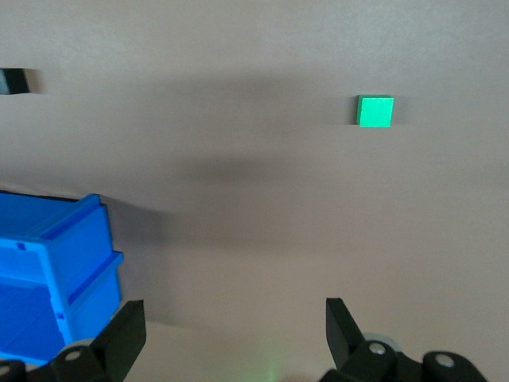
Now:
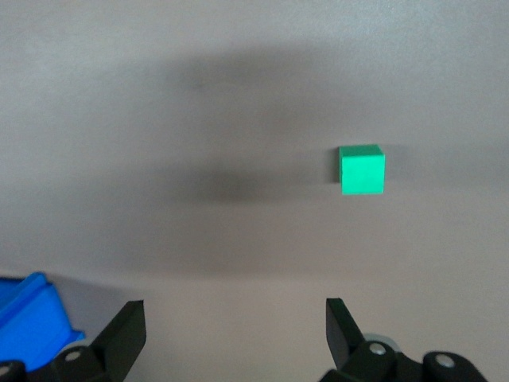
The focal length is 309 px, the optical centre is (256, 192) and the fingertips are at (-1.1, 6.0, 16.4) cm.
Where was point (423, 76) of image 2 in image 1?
[425, 43]
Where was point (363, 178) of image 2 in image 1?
[376, 115]
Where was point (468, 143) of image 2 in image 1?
[455, 95]
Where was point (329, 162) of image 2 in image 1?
[350, 107]
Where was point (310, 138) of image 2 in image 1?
[336, 89]
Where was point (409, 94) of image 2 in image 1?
[413, 57]
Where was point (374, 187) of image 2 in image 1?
[384, 122]
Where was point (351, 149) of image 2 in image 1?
[368, 95]
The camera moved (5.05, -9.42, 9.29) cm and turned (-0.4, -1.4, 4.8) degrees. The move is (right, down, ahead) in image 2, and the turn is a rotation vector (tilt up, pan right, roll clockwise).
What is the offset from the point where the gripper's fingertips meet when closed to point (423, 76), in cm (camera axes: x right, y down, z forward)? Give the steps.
Same point in image 1: (425, 43)
Lens distortion: small
Corrected for the turn = (425, 43) rotated by (0.4, 1.4, -4.8) degrees = (422, 24)
Disparity in y = 24 − 76 = -52 px
Pixels from centre = 24 − 192 = -168 px
Depth = (focal length × move down − pixels from centre × move ahead) ÷ disparity = (309 × (-9.42) − (-168) × 9.29) ÷ (-52) = (-2910.78 − (-1560.72)) ÷ (-52) = -1350.06 ÷ (-52) = 26.0 cm
Right of the camera ≈ 14.2 cm
Down from the camera ≈ -9.9 cm
From the fingertips = (right, down, depth) − fingertips = (14.2, -9.9, 26.0) − (-1.1, 6.0, 16.4) = (15.3, -15.9, 9.6) cm
Between the fingers? no
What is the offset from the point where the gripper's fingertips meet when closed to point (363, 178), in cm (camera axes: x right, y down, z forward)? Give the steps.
Same point in image 1: (376, 115)
Lens distortion: small
Corrected for the turn = (376, 115) rotated by (0.4, 1.4, -4.8) degrees = (378, 102)
Disparity in y = 102 − 178 = -76 px
Pixels from centre = 102 − 192 = -90 px
Depth = (focal length × move down − pixels from centre × move ahead) ÷ disparity = (309 × (-9.42) − (-90) × 9.29) ÷ (-76) = (-2910.78 − (-836.1)) ÷ (-76) = -2074.68 ÷ (-76) = 27.3 cm
Right of the camera = (x − centre x) × depth ÷ focal length = (363 − 256) × 27.3 ÷ 309 = 9.5 cm
Down from the camera = (y − centre y) × depth ÷ focal length = (178 − 192) × 27.3 ÷ 309 = -1.2 cm
From the fingertips = (right, down, depth) − fingertips = (9.5, -1.2, 27.3) − (-1.1, 6.0, 16.4) = (10.6, -7.2, 10.9) cm
Between the fingers? no
